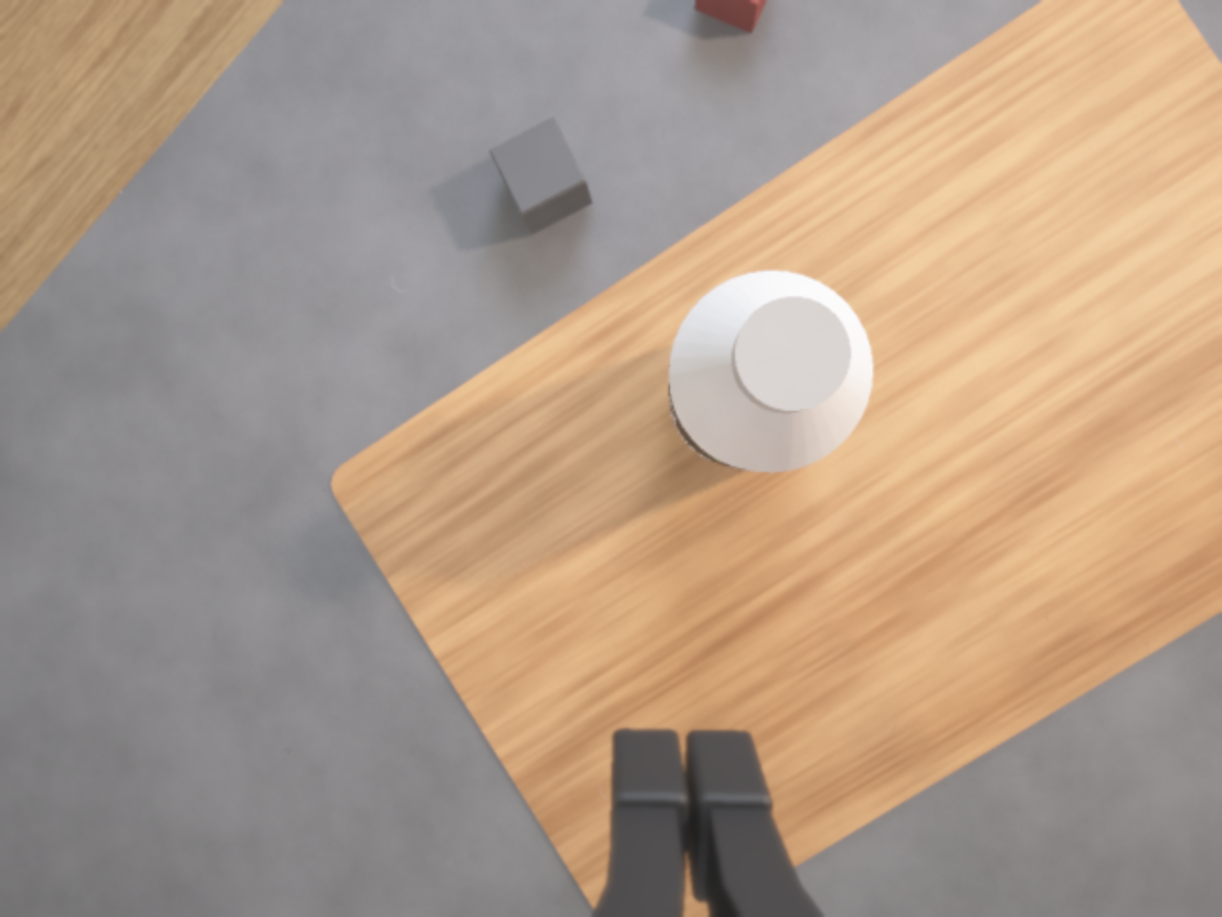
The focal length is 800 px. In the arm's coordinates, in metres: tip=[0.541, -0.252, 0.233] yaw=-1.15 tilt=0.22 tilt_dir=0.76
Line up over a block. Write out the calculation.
Block: at (541, 176)
Spot straight below the gripper: (671, 547)
Offset right in the image ≈ -0.059 m
Offset up in the image ≈ 0.159 m
Image right, in the arm's axes = (cos(yaw), sin(yaw)) = (cos(-1.15), sin(-1.15)) = (0.408, -0.913)
Image up, in the arm's axes = (-sin(yaw), cos(yaw)) = (0.913, 0.408)
Move = offset right * image right + offset up * image up = -0.059 * (0.408, -0.913) + 0.159 * (0.913, 0.408) = (0.121, 0.119) m
Goal = tip + move = (0.541, -0.252) + (0.121, 0.119) = (0.662, -0.133) m
Distance to move = sqrt(0.121^2 + 0.119^2) = 0.170 m
Already lined up (within 0.02 m)? 0.170 >= 0.02, so no
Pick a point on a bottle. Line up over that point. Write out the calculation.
Bottle: at (772, 371)
Spot straight below the gripper: (671, 547)
Offset right in the image ≈ 0.024 m
Offset up in the image ≈ 0.065 m
Image right, in the arm's axes = (cos(yaw), sin(yaw)) = (cos(-1.15), sin(-1.15)) = (0.408, -0.913)
Image up, in the arm's axes = (-sin(yaw), cos(yaw)) = (0.913, 0.408)
Move = offset right * image right + offset up * image up = 0.024 * (0.408, -0.913) + 0.065 * (0.913, 0.408) = (0.069, 0.005) m
Goal = tip + move = (0.541, -0.252) + (0.069, 0.005) = (0.610, -0.247) m
Distance to move = sqrt(0.069^2 + 0.005^2) = 0.069 m
Already lined up (within 0.02 m)? 0.069 >= 0.02, so no
